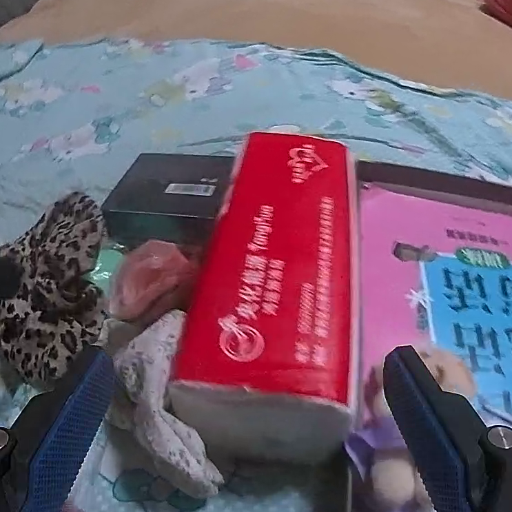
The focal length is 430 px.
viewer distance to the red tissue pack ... 6 in
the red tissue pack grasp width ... 3 in
